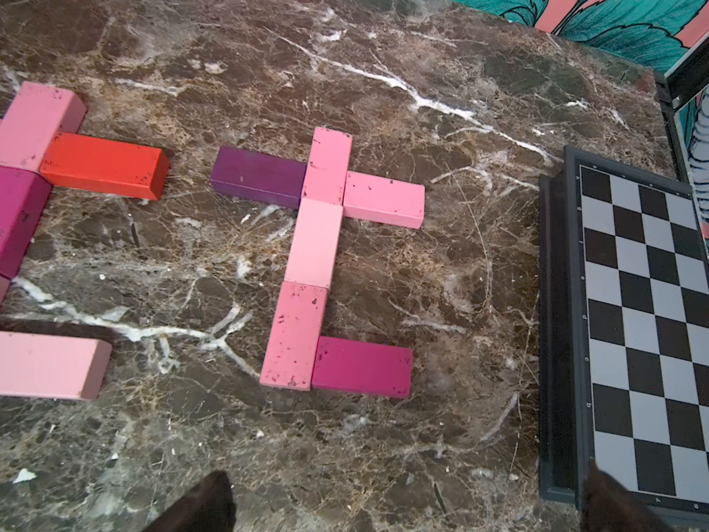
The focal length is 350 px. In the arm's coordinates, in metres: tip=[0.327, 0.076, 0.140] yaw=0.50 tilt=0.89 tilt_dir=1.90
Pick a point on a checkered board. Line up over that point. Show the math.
Checkered board: at (658, 319)
Spot straight below the gripper: (361, 467)
Error right in the image: about 0.206 m
Error up in the image: about 0.091 m
Image right, in the arm's axes = (cos(yaw), sin(yaw)) = (cos(0.50), sin(0.50)) = (0.878, 0.479)
Image up, in the arm's axes = (-sin(yaw), cos(yaw)) = (-0.479, 0.878)
Move = error right * image right + error up * image up = 0.206 * (0.878, 0.479) + 0.091 * (-0.479, 0.878) = (0.137, 0.179) m
Target = tip + move = (0.327, 0.076) + (0.137, 0.179) = (0.464, 0.255) m
Length of the move = sqrt(0.137^2 + 0.179^2) = 0.225 m
Already lined up (within 0.02 m)? 0.225 >= 0.02, so no
